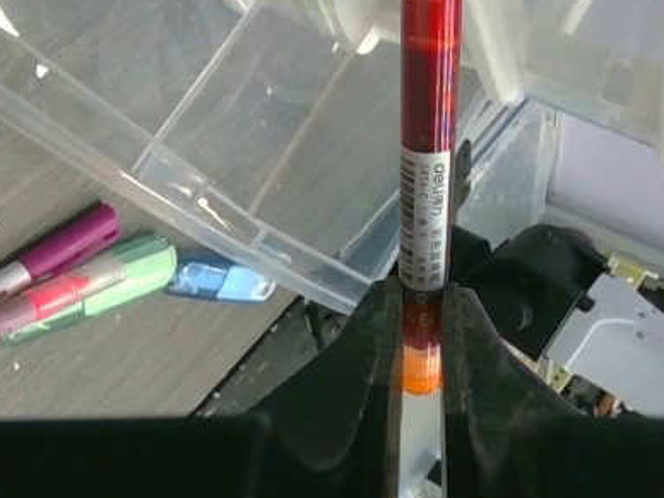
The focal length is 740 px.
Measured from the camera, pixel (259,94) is 0.370 m away.
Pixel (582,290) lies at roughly 0.473 m from the camera.
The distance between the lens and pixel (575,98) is 0.239 m.
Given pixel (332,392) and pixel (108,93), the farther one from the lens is pixel (108,93).
